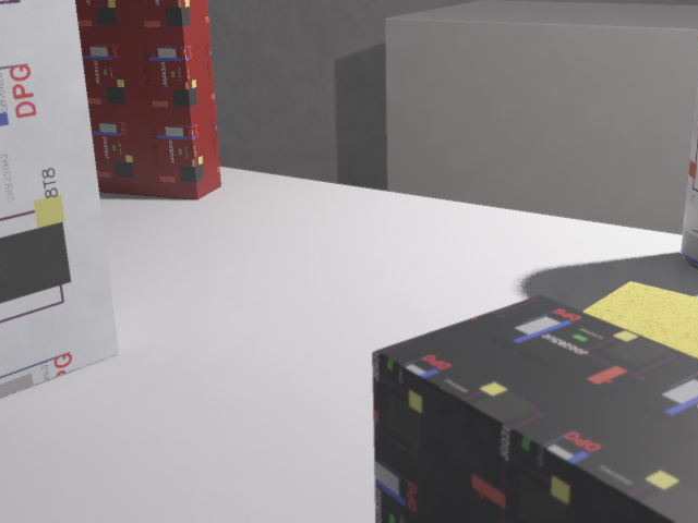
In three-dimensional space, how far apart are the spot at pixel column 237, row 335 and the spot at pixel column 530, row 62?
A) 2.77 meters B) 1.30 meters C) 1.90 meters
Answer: C) 1.90 meters
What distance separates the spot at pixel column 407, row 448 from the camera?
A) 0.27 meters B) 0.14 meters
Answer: A) 0.27 meters
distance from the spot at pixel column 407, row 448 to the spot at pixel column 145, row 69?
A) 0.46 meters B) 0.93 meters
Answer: A) 0.46 meters
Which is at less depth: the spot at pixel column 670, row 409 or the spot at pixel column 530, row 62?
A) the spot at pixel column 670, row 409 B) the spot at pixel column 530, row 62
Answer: A) the spot at pixel column 670, row 409
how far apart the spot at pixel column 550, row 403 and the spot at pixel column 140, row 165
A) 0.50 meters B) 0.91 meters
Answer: A) 0.50 meters
